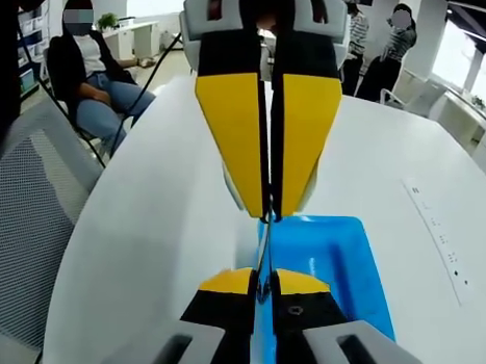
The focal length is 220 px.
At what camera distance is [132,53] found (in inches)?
119.12

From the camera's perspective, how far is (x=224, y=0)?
0.237 ft

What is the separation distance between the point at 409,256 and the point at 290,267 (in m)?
0.195

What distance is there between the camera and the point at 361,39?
144.1cm

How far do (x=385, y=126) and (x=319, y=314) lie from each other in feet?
2.239

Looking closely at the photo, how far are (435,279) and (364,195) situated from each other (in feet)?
0.653

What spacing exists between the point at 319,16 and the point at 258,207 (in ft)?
0.274

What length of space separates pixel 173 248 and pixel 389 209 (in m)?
0.346

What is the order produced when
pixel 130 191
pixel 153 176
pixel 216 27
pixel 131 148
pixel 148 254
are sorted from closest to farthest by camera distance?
pixel 216 27 → pixel 148 254 → pixel 130 191 → pixel 153 176 → pixel 131 148

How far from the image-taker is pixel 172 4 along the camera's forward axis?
308.5 cm

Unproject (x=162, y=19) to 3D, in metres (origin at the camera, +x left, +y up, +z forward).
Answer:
(1.716, 3.159, 3.249)

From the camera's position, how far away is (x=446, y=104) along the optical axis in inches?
67.61

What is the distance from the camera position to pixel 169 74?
272.4 centimetres

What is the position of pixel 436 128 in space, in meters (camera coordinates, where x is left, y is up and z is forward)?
(-0.844, 0.228, 0.664)

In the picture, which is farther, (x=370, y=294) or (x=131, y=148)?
(x=131, y=148)

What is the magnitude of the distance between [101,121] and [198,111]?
725mm

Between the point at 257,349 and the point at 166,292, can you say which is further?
the point at 166,292

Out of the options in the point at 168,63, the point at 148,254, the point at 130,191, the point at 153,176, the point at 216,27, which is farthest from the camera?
the point at 168,63

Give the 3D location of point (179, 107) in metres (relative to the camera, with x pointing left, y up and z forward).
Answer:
(0.157, 0.177, 0.496)

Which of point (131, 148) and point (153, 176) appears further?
point (131, 148)

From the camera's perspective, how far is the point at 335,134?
0.475 metres

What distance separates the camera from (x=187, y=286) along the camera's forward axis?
0.216 m

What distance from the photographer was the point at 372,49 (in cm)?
284.5
